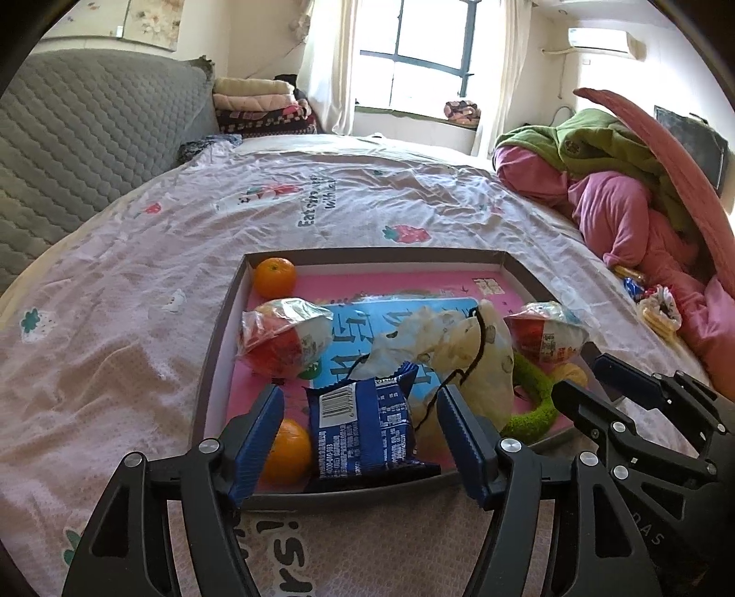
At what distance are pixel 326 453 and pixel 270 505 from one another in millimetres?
40

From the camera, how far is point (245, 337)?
5.92 inches

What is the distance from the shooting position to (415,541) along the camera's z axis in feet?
0.364

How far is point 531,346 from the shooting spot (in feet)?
0.634

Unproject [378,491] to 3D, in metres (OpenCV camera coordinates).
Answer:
(0.007, 0.079, 0.110)

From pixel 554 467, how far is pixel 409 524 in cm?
9.2

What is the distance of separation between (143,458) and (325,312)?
145 millimetres

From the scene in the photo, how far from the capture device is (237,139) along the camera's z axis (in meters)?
1.107

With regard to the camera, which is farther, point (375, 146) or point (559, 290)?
point (375, 146)

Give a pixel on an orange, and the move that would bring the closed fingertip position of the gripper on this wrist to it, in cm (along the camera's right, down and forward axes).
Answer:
(285, 450), offset (-3.8, 3.1, -0.7)

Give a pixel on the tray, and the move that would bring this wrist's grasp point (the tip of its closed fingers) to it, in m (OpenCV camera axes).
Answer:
(218, 349), offset (-0.100, -0.011, 0.048)

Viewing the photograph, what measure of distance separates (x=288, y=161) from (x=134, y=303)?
604 mm

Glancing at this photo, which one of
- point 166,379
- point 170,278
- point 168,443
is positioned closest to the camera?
point 168,443

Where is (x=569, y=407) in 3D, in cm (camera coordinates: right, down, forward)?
(10.9, 4.9, 11.5)

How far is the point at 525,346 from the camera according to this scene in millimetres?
198

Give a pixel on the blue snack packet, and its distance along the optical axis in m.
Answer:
[363, 427], 0.129 m

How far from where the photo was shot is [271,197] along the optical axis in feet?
1.474

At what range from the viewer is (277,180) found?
0.528m

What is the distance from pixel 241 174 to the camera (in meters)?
0.544

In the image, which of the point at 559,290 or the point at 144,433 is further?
the point at 559,290
